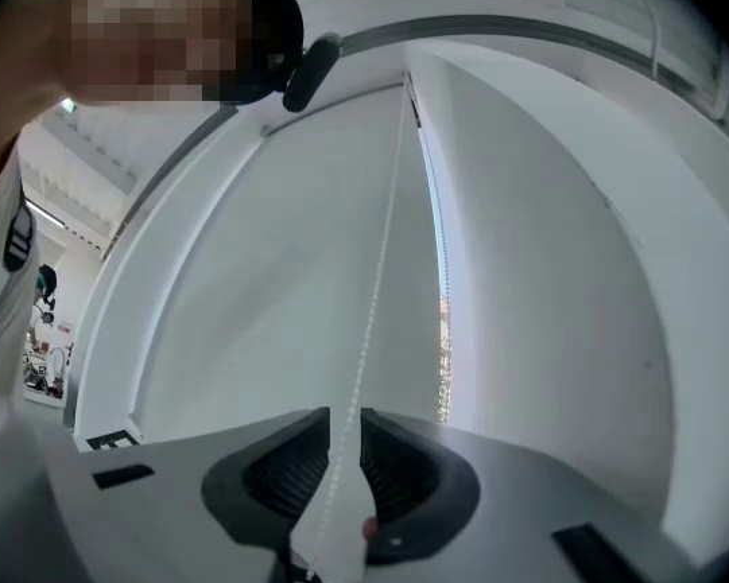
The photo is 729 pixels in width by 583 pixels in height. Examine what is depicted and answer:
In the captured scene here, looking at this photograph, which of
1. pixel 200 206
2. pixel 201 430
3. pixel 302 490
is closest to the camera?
pixel 302 490

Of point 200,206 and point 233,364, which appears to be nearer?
point 233,364

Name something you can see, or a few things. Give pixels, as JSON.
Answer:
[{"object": "chain", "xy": [382, 257]}]

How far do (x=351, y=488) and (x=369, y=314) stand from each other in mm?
202

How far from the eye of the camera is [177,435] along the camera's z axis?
23.6 cm

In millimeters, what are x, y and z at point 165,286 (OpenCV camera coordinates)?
(-617, -31, 470)

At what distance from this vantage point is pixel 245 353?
27.8 cm

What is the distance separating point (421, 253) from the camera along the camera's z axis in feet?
0.895

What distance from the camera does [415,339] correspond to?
0.729ft

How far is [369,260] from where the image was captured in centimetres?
29.0

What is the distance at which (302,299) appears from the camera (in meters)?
0.293

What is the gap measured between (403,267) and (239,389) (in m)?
0.299

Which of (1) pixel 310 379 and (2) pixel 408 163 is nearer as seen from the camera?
(1) pixel 310 379

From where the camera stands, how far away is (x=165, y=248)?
47.6 cm

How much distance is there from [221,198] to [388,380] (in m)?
0.838

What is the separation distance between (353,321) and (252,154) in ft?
3.292

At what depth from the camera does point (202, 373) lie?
0.936 ft

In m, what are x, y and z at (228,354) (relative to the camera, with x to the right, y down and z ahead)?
(-0.227, 0.103, 0.287)
